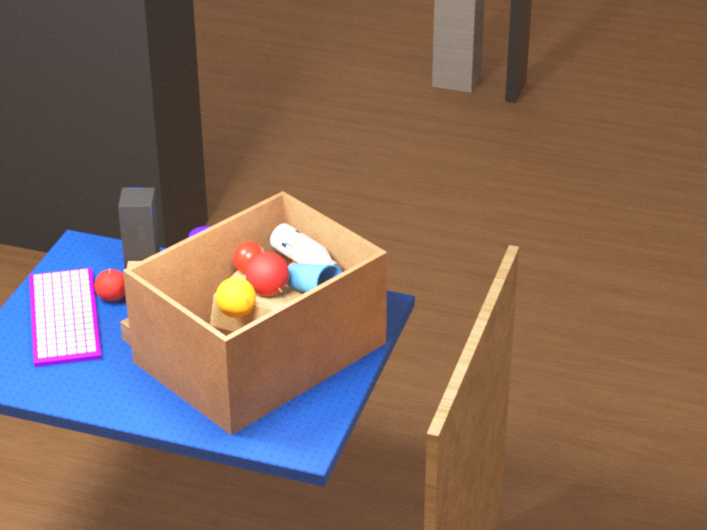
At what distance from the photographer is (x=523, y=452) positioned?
12.534ft

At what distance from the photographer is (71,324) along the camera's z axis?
125.27 inches

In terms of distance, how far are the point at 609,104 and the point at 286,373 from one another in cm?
254.5

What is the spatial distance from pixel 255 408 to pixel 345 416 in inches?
6.63

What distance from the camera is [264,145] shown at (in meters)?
5.002

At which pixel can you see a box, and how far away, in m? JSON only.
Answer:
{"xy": [138, 224], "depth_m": 3.223}

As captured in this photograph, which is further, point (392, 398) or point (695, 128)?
point (695, 128)

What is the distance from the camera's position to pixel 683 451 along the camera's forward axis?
150.42 inches

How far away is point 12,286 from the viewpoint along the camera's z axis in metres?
4.384

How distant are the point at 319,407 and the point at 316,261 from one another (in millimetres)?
294

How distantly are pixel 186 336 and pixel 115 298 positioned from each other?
1.296 ft

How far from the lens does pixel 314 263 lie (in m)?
3.052

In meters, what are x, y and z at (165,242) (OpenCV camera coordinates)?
(-0.516, -0.062, 4.353)

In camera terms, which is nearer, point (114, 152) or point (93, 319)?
point (93, 319)

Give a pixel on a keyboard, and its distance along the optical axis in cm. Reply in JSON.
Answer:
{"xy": [64, 317], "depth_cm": 320.5}

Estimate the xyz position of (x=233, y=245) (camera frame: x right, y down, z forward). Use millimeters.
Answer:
(-238, -39, 3158)

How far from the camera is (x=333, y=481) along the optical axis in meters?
3.738

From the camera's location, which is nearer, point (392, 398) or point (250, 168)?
point (392, 398)

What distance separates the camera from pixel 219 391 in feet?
9.497
